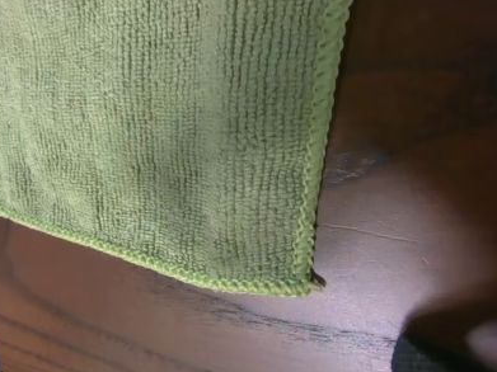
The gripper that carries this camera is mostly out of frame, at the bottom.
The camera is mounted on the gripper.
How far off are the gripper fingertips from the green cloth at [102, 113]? About 7.3 cm straight-line.
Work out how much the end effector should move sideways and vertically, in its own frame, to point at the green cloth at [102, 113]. The gripper should go 2.6 cm left and 4.8 cm up.
